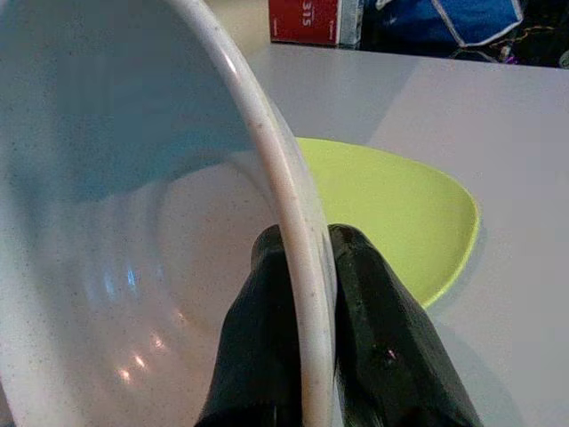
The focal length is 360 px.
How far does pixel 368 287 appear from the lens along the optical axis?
6.7 cm

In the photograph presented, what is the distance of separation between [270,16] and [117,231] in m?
0.72

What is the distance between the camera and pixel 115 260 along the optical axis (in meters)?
0.16

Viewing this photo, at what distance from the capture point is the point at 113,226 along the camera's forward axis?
155 mm

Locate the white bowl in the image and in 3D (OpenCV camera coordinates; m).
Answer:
(133, 268), at (-0.065, 0.024, 0.158)

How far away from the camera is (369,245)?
0.08m

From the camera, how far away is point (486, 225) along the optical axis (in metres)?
0.25

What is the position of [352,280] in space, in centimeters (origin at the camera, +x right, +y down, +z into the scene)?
(1.3, 1.3, 6.9)

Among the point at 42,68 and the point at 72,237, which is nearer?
the point at 42,68

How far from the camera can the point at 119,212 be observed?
153 mm

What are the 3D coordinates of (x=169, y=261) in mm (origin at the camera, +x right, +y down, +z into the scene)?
(-48, 21, 152)

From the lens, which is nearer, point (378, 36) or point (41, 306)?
point (41, 306)

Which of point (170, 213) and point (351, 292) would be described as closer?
point (351, 292)

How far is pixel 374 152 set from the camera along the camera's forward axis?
0.32 m

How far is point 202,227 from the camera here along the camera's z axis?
0.453 feet

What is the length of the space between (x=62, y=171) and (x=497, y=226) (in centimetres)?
25.8

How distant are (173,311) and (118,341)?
0.093ft
